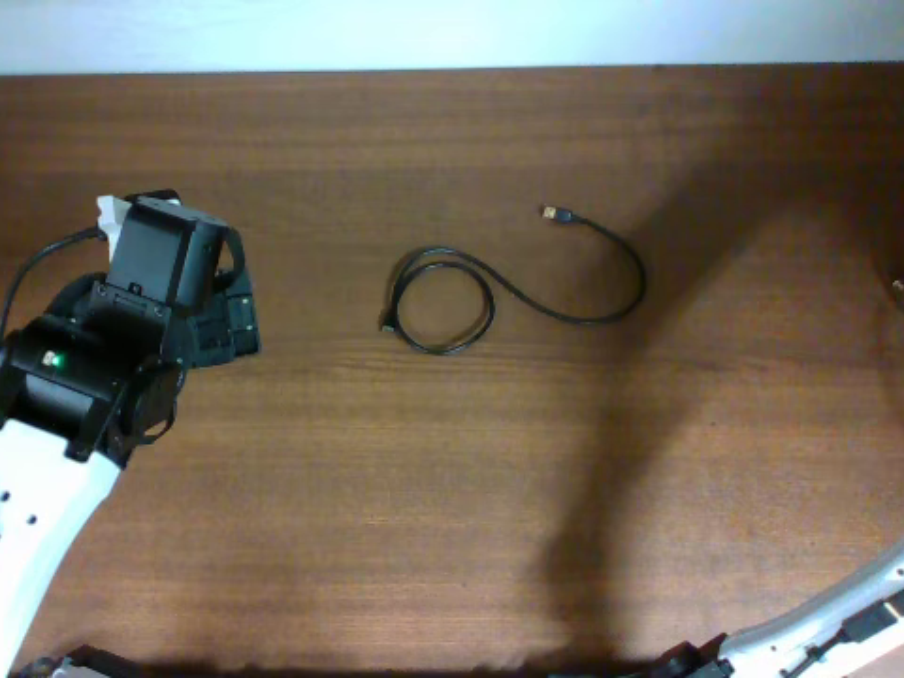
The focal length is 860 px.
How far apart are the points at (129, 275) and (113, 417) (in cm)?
9.2
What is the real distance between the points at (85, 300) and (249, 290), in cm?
11.9
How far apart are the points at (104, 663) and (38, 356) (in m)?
0.355
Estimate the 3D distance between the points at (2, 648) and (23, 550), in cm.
5.1
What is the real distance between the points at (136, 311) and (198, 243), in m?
0.054
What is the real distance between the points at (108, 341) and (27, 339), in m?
0.042
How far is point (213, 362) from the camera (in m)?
0.632
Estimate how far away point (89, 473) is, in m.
0.434
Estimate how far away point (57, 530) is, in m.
0.434
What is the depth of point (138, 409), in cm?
45.1
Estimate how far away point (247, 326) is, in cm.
64.9
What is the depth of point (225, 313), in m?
0.624
